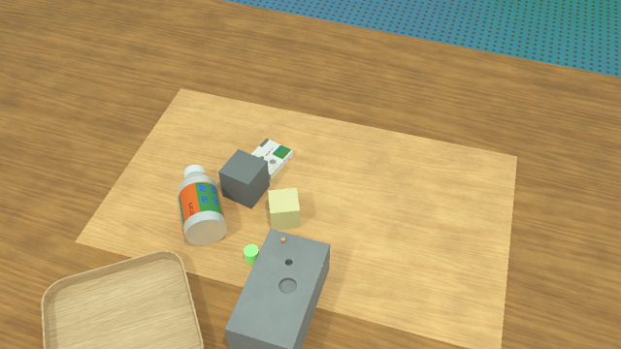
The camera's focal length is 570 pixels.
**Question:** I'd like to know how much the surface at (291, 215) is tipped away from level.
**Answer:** 88°

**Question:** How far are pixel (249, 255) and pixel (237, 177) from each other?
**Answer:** 12 cm

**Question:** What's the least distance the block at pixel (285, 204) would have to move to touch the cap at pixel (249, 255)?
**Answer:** 4 cm

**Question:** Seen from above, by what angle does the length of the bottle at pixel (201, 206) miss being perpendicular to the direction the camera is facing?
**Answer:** 74°

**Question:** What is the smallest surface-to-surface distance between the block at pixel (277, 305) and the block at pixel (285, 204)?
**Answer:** 4 cm

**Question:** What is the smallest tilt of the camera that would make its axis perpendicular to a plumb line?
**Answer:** 49°

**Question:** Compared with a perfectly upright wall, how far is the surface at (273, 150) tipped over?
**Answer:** 90°

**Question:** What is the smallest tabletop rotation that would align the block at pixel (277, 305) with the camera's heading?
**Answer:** 18°

